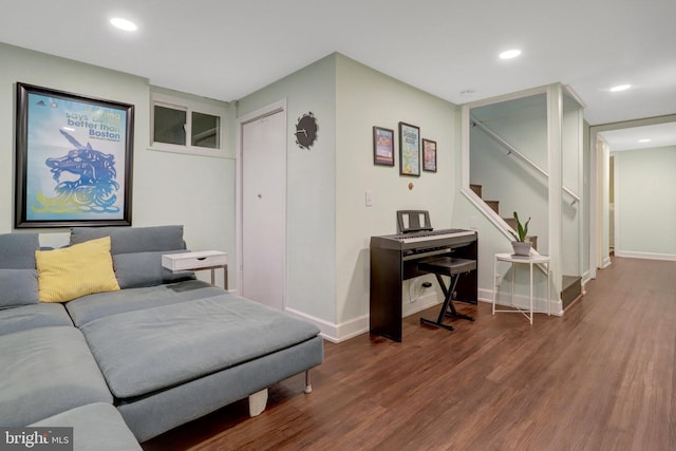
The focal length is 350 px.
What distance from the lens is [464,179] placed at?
417 cm

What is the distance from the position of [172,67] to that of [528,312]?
13.8 feet

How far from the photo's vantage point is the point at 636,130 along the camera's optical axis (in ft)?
18.1

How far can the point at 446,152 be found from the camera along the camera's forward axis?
410 cm

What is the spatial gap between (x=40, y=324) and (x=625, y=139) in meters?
8.41

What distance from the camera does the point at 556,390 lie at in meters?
2.09

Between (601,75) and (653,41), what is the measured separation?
27.7 inches

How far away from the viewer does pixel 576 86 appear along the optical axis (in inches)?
143

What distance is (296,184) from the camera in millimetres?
3236

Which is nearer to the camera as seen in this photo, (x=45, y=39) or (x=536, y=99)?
(x=45, y=39)

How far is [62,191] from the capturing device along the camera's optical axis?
2.92 m

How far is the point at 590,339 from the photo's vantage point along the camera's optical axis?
9.46ft

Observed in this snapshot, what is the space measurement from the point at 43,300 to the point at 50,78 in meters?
1.83

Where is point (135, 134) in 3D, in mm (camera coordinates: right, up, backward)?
(-1933, 868, -3303)

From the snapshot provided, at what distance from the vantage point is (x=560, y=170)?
3.56 m

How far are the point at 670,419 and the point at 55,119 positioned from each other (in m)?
4.60

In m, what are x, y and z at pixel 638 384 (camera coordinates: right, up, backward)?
(1.86, -0.99, -2.14)

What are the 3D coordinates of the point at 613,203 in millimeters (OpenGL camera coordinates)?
(5957, 480, -7484)

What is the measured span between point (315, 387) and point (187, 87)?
316 cm

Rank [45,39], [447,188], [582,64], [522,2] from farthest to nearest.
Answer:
[447,188] > [582,64] > [45,39] > [522,2]

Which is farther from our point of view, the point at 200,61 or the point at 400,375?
the point at 200,61

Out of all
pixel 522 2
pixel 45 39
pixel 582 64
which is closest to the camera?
pixel 522 2

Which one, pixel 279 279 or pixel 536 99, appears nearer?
pixel 279 279
